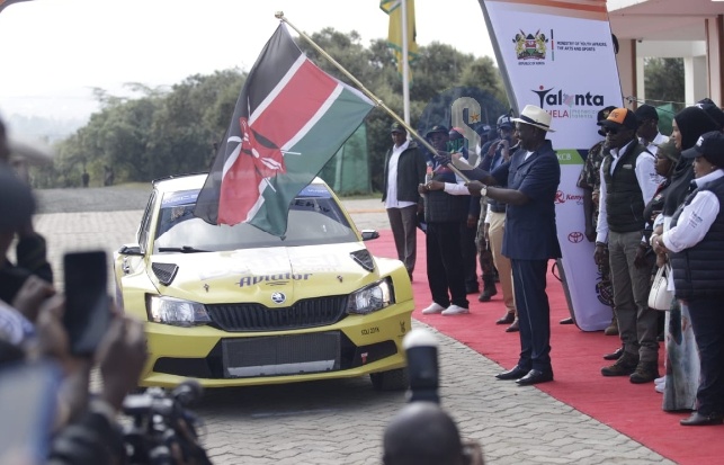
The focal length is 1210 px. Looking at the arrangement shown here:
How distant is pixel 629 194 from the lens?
9250 millimetres

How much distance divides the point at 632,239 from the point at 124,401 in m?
7.19

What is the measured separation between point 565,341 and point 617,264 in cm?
187

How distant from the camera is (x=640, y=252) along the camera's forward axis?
8.89 meters

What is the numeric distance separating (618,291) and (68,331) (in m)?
7.66

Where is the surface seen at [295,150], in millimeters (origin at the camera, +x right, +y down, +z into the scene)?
(-493, -610, 8961)

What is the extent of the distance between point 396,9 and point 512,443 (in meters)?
18.4

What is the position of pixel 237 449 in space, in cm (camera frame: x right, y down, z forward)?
(-77, 135, 748)

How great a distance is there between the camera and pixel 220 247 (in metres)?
9.20

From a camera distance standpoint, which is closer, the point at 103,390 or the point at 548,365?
the point at 103,390

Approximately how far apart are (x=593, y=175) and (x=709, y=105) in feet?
8.08

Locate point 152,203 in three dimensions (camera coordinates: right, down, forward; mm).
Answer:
(-1730, -242, 9969)

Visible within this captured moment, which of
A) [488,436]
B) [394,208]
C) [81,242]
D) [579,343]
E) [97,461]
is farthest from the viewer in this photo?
[81,242]

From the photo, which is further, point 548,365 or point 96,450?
point 548,365

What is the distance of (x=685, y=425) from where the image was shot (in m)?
7.61

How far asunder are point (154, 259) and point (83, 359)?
6.82 meters

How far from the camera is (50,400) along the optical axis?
5.76 feet

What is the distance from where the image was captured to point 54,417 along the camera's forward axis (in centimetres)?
180

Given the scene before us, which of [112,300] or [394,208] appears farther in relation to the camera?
[394,208]

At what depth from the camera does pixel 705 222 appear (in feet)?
23.9

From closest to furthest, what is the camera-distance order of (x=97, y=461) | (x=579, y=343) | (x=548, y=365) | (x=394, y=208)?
(x=97, y=461)
(x=548, y=365)
(x=579, y=343)
(x=394, y=208)

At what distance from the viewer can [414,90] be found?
51656mm

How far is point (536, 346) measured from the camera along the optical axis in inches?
362
